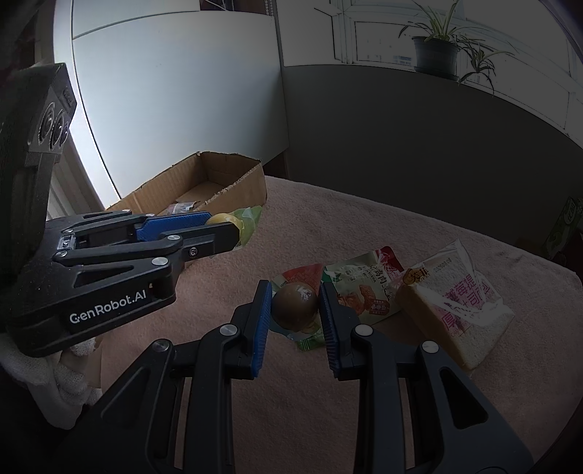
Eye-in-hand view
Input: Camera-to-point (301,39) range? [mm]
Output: 624 mm
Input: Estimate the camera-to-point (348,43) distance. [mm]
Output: 949 mm
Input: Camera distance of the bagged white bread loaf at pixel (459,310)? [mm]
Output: 135 mm
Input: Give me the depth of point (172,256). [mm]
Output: 90 mm
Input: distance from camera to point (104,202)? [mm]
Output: 298 mm
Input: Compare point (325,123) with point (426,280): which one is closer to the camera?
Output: point (426,280)
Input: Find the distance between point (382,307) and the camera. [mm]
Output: 182 mm
